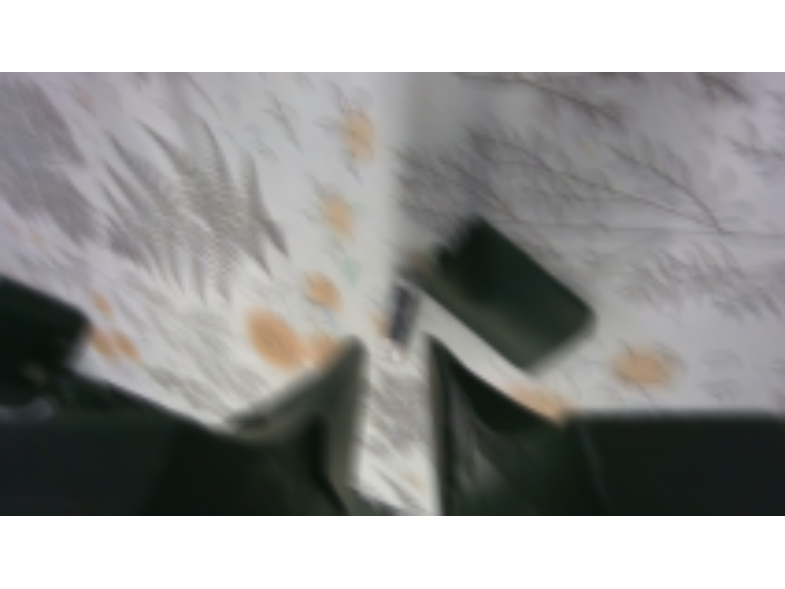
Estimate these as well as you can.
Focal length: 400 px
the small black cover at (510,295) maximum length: 0.057 meters
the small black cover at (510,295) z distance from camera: 0.147 meters
